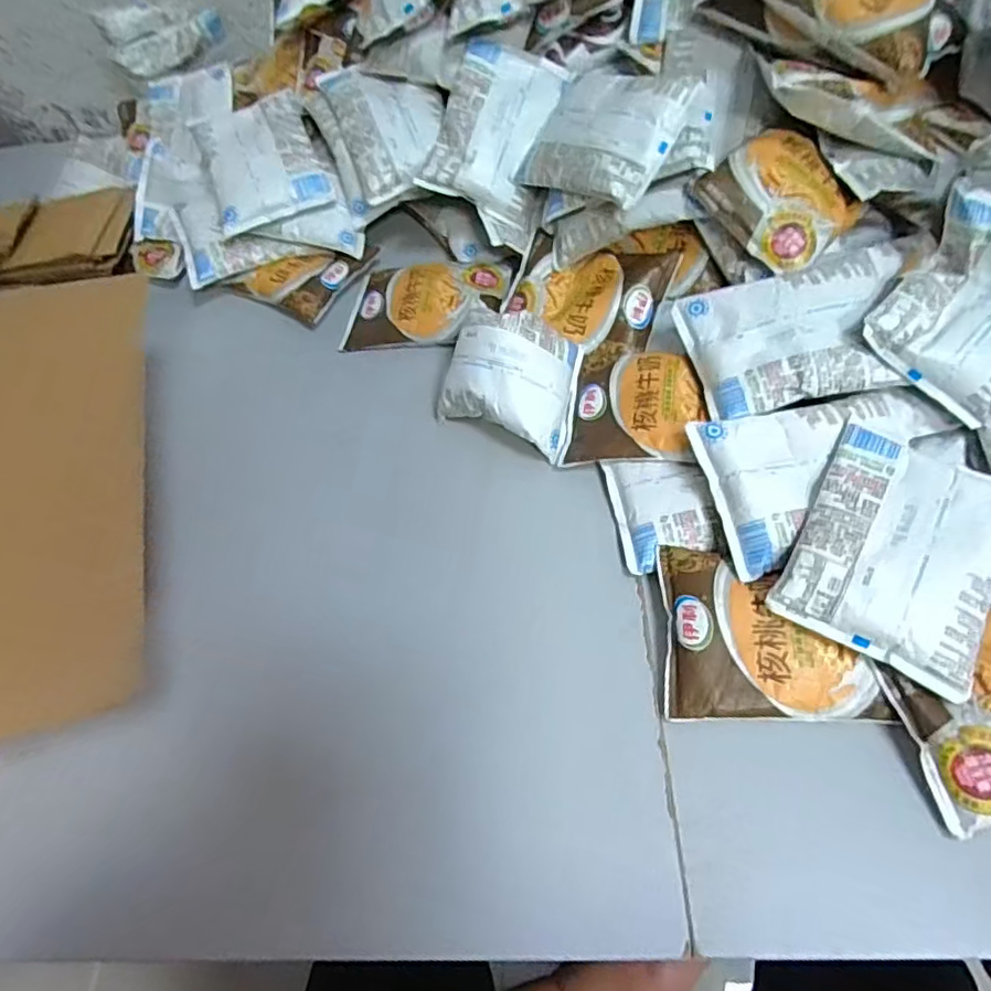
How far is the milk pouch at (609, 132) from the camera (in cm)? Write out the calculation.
Edges: (519, 181), (702, 81)
True size ≈ 15.0 cm
Size in the image = √((702 − 519)² + (181 − 81)²) = 209 px
Focal length ≈ 650 px
Depth = focal length × true size ÷ size in the image = 650 × 15.0 ÷ 209 = 46.7 cm
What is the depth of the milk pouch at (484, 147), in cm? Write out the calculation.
Edges: (555, 64), (491, 244)
True size ≈ 15.1 cm
Size in the image = √((555 − 491)² + (244 − 64)²) = 191 px
Depth = focal length × true size ÷ size in the image = 650 × 15.1 ÷ 191 = 51.4 cm
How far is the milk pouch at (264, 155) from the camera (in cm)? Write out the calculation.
Edges: (242, 108), (282, 220)
True size ≈ 10.2 cm
Size in the image = √((282 − 242)² + (220 − 108)²) = 119 px
Depth = focal length × true size ÷ size in the image = 650 × 10.2 ÷ 119 = 55.7 cm
